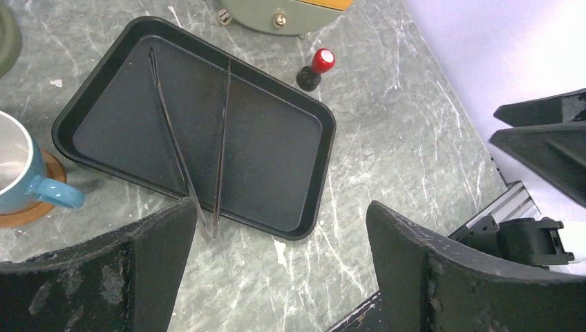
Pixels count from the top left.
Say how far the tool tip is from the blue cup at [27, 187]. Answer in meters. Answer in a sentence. The separation between the fingertips and the blue cup at [27, 187] measures 0.234 m.
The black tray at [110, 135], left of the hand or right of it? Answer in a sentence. In this image, the black tray at [110, 135] sits on the gripper's left.
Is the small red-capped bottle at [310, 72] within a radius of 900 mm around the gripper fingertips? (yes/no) yes
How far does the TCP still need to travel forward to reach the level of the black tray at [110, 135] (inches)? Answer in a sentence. The forward offset of the black tray at [110, 135] from the gripper's fingertips along the tool axis is 7.3 in.
